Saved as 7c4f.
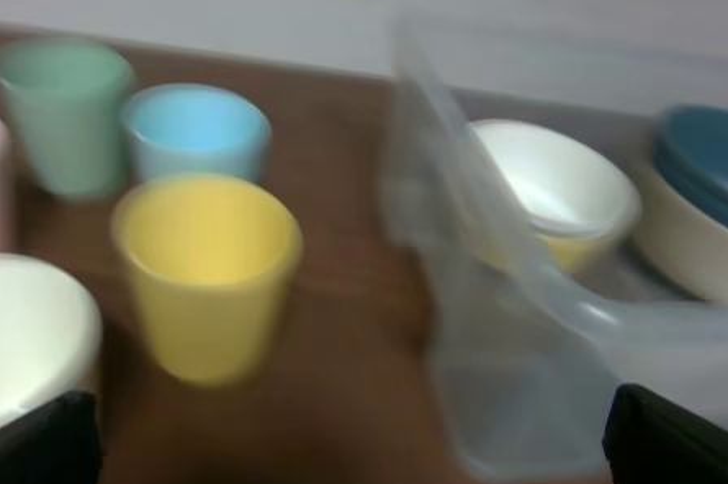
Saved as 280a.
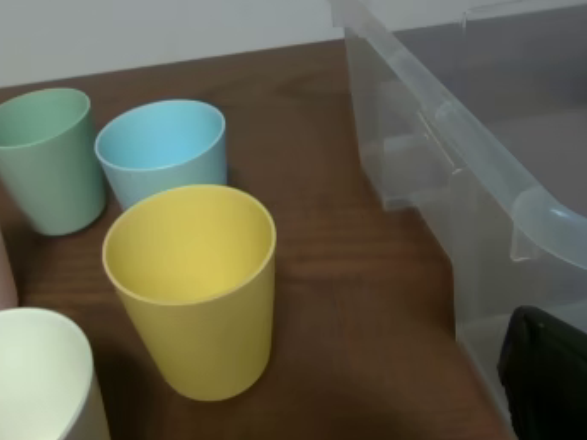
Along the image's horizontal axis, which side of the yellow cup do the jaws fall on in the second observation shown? Right
